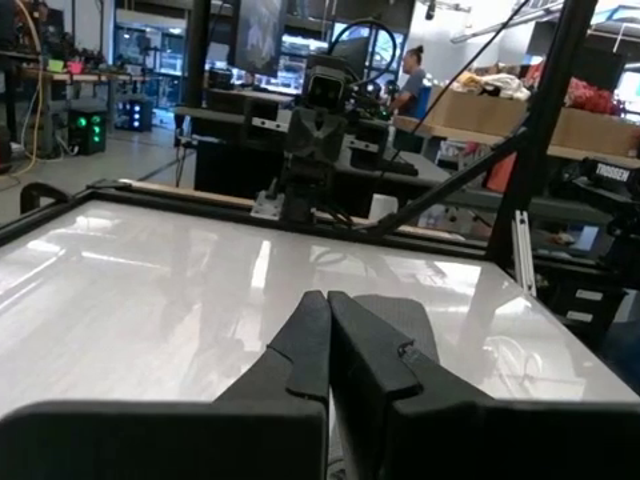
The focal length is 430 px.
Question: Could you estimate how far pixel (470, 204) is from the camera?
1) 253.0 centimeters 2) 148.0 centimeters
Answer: 1) 253.0 centimeters

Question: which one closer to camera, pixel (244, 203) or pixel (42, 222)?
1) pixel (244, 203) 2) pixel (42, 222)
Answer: 2) pixel (42, 222)

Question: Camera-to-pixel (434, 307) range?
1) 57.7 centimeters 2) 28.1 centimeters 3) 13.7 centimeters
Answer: 1) 57.7 centimeters

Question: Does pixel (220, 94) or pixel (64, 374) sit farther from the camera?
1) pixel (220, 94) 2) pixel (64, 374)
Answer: 1) pixel (220, 94)

